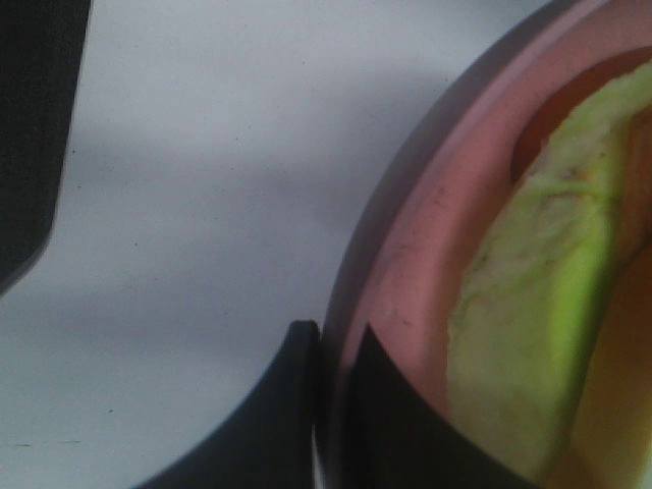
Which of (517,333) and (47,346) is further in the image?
(47,346)

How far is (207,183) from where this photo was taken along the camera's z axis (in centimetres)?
25.6

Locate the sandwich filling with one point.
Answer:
(529, 336)

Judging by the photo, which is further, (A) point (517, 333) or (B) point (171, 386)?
(B) point (171, 386)

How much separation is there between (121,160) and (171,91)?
0.040m

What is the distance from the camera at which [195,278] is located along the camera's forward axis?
0.271 metres

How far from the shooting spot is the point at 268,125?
0.257m

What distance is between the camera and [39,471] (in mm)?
275

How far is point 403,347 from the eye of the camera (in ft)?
0.423

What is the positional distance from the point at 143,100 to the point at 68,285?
0.318ft

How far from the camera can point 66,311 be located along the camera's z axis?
0.252 metres

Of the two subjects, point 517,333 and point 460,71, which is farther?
point 460,71

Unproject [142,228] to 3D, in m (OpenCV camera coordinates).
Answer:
(-0.091, 0.002, 0.252)

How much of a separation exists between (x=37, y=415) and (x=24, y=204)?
115 millimetres

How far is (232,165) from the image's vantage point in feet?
0.844

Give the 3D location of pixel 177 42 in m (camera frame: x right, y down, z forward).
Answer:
(-0.066, -0.082, 0.229)

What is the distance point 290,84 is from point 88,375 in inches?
7.21

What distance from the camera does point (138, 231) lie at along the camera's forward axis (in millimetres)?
251
